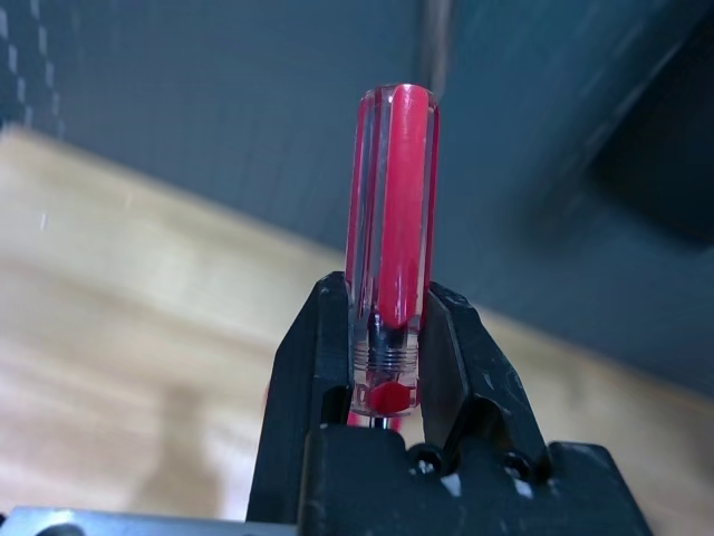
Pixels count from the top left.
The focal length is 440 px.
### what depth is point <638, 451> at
0.340 meters from the camera.

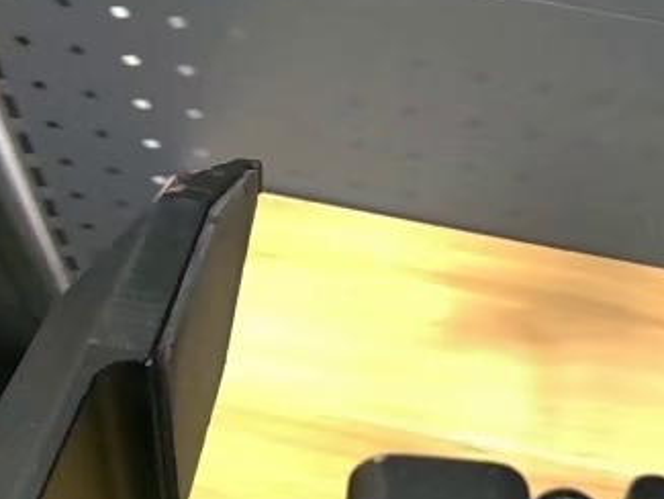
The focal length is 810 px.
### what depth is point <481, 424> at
0.301 meters from the camera.

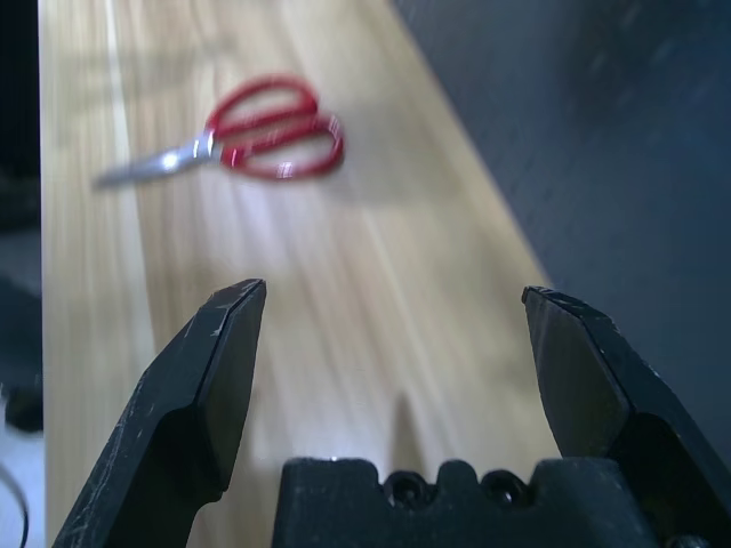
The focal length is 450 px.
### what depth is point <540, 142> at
0.268 meters from the camera.

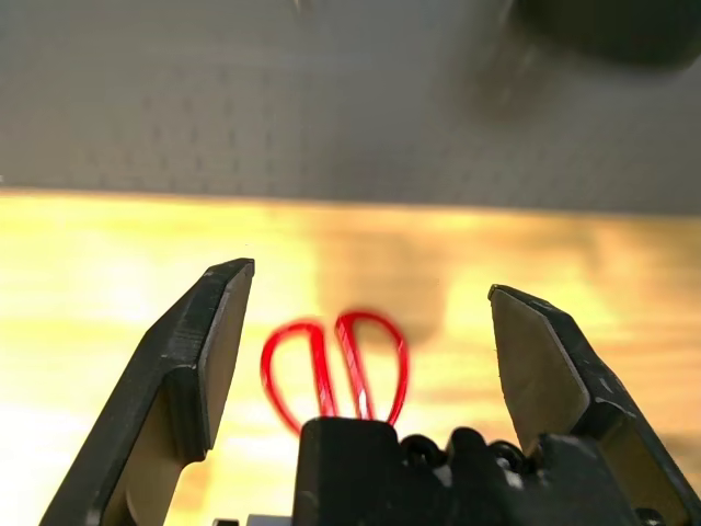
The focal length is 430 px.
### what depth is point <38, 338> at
0.286 meters from the camera.

